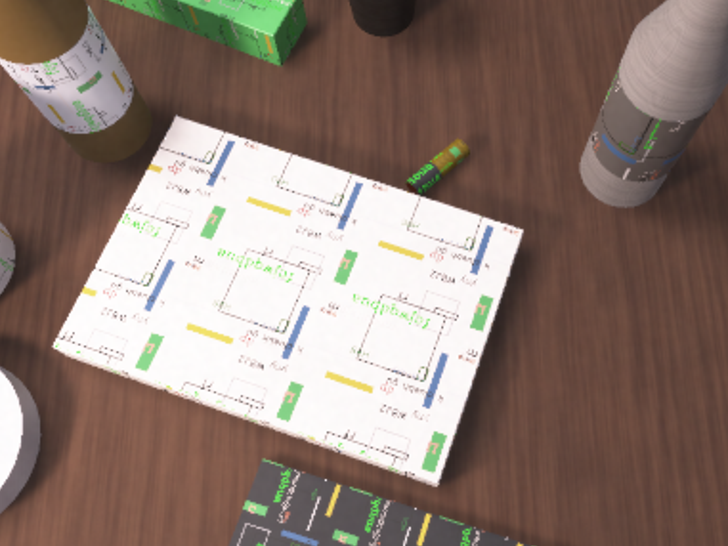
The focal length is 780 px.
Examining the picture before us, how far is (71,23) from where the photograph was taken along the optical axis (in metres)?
0.46

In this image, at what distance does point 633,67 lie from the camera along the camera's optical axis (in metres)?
0.42

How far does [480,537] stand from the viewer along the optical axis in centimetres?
45.7

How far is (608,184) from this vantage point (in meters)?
0.52

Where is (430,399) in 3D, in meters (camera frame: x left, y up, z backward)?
(-0.041, -0.078, -0.473)

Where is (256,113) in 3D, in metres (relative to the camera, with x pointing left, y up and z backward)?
(0.076, 0.116, -0.580)

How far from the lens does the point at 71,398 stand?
1.687 feet

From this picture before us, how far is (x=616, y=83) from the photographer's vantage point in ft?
1.47

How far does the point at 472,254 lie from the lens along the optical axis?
0.50m

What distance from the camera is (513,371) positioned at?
1.643 feet
